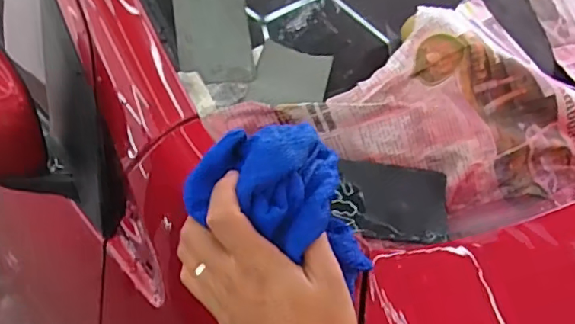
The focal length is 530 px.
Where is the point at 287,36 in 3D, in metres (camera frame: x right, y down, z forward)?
(-0.001, -0.129, 0.549)

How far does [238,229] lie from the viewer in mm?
362

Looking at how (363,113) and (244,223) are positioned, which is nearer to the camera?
(244,223)

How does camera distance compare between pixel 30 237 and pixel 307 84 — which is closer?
pixel 307 84

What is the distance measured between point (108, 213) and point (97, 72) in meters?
0.151

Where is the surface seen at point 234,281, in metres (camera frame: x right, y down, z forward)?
(-0.038, 0.084, 0.369)

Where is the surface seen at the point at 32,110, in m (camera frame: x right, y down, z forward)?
(-0.257, -0.052, 0.517)

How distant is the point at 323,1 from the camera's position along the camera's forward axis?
0.574 metres

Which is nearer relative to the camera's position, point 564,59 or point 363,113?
point 363,113

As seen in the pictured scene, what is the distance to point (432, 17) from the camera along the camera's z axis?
0.495 m

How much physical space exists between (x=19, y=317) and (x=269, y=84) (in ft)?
5.135

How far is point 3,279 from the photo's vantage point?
166.1 centimetres

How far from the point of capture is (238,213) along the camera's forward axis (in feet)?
1.186

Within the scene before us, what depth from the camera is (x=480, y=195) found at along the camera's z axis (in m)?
0.526

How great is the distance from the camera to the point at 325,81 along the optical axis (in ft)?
1.710

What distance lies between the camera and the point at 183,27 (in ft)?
1.711

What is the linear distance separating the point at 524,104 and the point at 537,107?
0.043ft

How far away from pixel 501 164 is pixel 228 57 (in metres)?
0.287

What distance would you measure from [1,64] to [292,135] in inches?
12.84

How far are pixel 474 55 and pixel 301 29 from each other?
17.1cm

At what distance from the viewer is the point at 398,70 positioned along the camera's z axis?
1.578 ft

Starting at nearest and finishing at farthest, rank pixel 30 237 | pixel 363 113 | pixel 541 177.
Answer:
pixel 363 113 < pixel 541 177 < pixel 30 237

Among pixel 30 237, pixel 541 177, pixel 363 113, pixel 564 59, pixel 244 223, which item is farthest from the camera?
pixel 30 237
